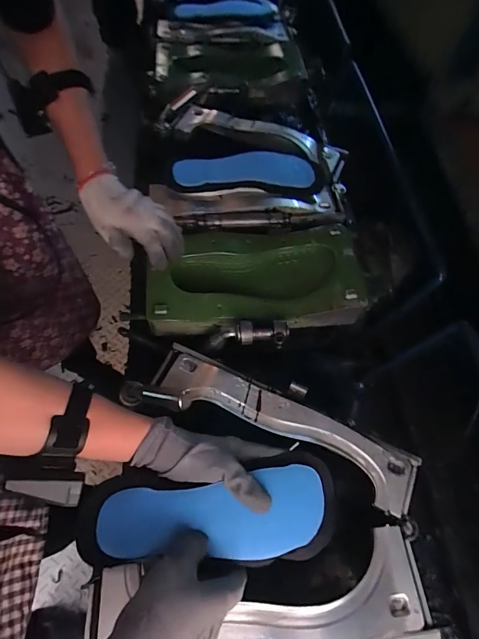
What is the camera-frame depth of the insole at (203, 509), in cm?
40.9
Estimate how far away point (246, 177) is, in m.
0.671
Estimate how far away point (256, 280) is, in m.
0.573
